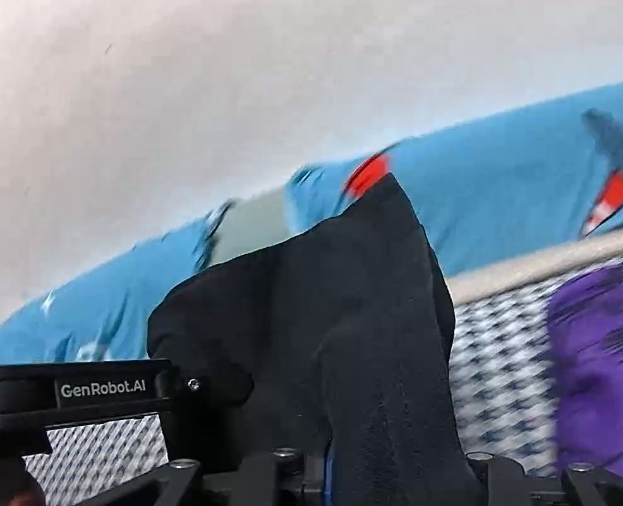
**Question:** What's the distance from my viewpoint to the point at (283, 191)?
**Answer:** Looking through the camera, the point at (283, 191) is about 0.562 m away.

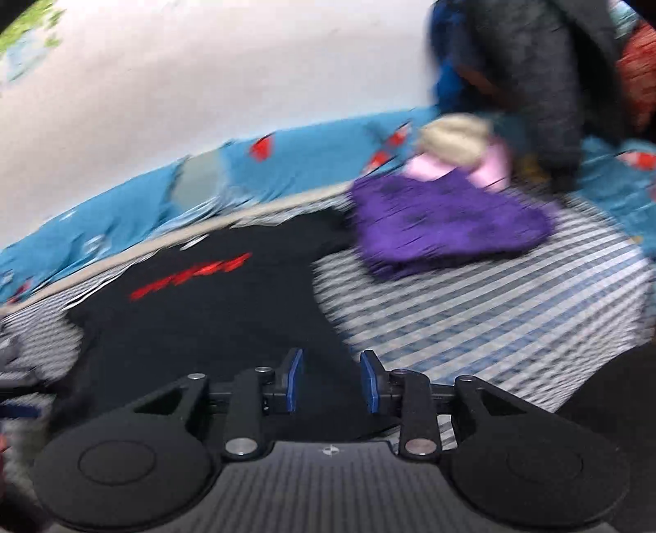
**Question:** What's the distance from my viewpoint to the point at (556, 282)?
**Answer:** Looking through the camera, the point at (556, 282) is about 0.304 m away.

